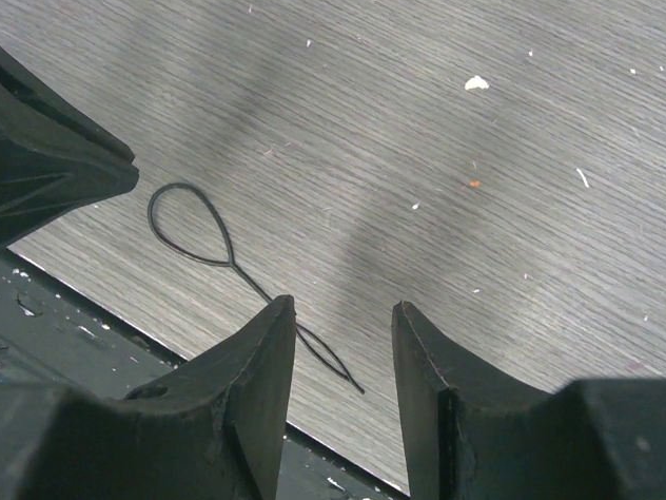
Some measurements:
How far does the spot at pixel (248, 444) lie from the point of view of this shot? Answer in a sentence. Along the camera's viewing axis, the spot at pixel (248, 444) is 7.9 cm out.
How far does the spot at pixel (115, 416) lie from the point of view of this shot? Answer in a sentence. Along the camera's viewing axis, the spot at pixel (115, 416) is 4.2 cm out.
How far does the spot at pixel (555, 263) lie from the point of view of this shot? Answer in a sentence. Along the camera's viewing axis, the spot at pixel (555, 263) is 20.6 cm out.
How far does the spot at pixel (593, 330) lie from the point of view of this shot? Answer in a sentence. Along the camera's viewing axis, the spot at pixel (593, 330) is 20.4 cm out.
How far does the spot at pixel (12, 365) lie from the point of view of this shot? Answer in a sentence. Along the camera's viewing axis, the spot at pixel (12, 365) is 26.1 cm out.
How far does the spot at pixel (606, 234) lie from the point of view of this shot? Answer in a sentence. Along the camera's viewing axis, the spot at pixel (606, 234) is 20.2 cm out.
